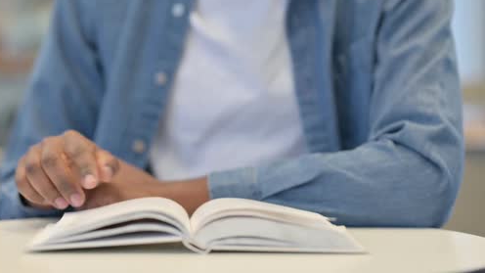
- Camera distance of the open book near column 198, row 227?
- 1.301 m
